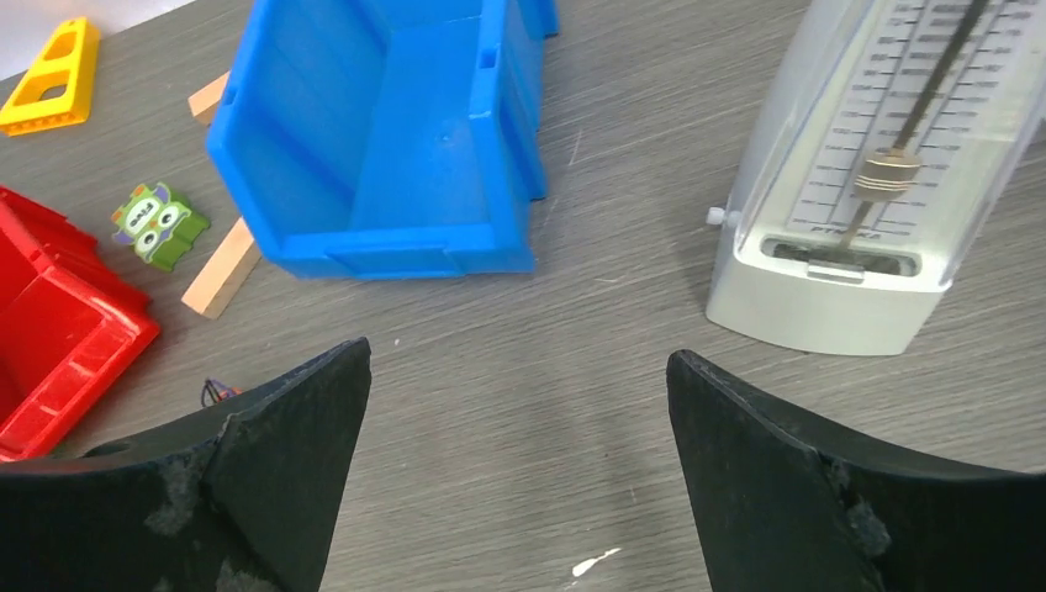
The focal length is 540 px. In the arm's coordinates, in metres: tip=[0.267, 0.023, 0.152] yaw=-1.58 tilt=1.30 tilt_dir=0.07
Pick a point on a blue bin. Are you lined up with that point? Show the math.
Blue bin: at (371, 138)
Spot straight below the gripper: (597, 435)
Offset right in the picture ≈ -0.151 m
Offset up in the picture ≈ 0.216 m
Picture right, in the arm's axes = (cos(yaw), sin(yaw)) = (cos(-1.58), sin(-1.58)) = (-0.009, -1.000)
Picture up, in the arm's axes = (-sin(yaw), cos(yaw)) = (1.000, -0.009)
Move = offset right × picture right + offset up × picture up = -0.151 × (-0.009, -1.000) + 0.216 × (1.000, -0.009) = (0.217, 0.149) m
Target = tip + move = (0.267, 0.023) + (0.217, 0.149) = (0.484, 0.172) m
Length of the move = √(0.217² + 0.149²) = 0.263 m
Lined up (within 0.02 m)? 0.263 ≥ 0.02, so no
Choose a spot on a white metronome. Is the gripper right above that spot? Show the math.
White metronome: at (902, 116)
Spot straight below the gripper: (597, 435)
Offset right in the picture ≈ 0.115 m
Offset up in the picture ≈ 0.066 m
Picture right, in the arm's axes = (cos(yaw), sin(yaw)) = (cos(-1.58), sin(-1.58)) = (-0.009, -1.000)
Picture up, in the arm's axes = (-sin(yaw), cos(yaw)) = (1.000, -0.009)
Move = offset right × picture right + offset up × picture up = 0.115 × (-0.009, -1.000) + 0.066 × (1.000, -0.009) = (0.065, -0.116) m
Target = tip + move = (0.267, 0.023) + (0.065, -0.116) = (0.332, -0.093) m
Length of the move = √(0.065² + (-0.116)²) = 0.133 m
Lined up (within 0.02 m)? 0.133 ≥ 0.02, so no
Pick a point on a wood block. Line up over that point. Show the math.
Wood block: at (209, 295)
Spot straight below the gripper: (597, 435)
Offset right in the picture ≈ -0.254 m
Offset up in the picture ≈ 0.100 m
Picture right, in the arm's axes = (cos(yaw), sin(yaw)) = (cos(-1.58), sin(-1.58)) = (-0.009, -1.000)
Picture up, in the arm's axes = (-sin(yaw), cos(yaw)) = (1.000, -0.009)
Move = offset right × picture right + offset up × picture up = -0.254 × (-0.009, -1.000) + 0.100 × (1.000, -0.009) = (0.102, 0.253) m
Target = tip + move = (0.267, 0.023) + (0.102, 0.253) = (0.369, 0.276) m
Length of the move = √(0.102² + 0.253²) = 0.273 m
Lined up already (within 0.02 m)? 0.273 ≥ 0.02, so no
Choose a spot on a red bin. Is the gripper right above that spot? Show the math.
Red bin: at (52, 271)
Spot straight below the gripper: (597, 435)
Offset right in the picture ≈ -0.307 m
Offset up in the picture ≈ 0.095 m
Picture right, in the arm's axes = (cos(yaw), sin(yaw)) = (cos(-1.58), sin(-1.58)) = (-0.009, -1.000)
Picture up, in the arm's axes = (-sin(yaw), cos(yaw)) = (1.000, -0.009)
Move = offset right × picture right + offset up × picture up = -0.307 × (-0.009, -1.000) + 0.095 × (1.000, -0.009) = (0.098, 0.306) m
Target = tip + move = (0.267, 0.023) + (0.098, 0.306) = (0.365, 0.329) m
Length of the move = √(0.098² + 0.306²) = 0.321 m
Lined up (within 0.02 m)? 0.321 ≥ 0.02, so no
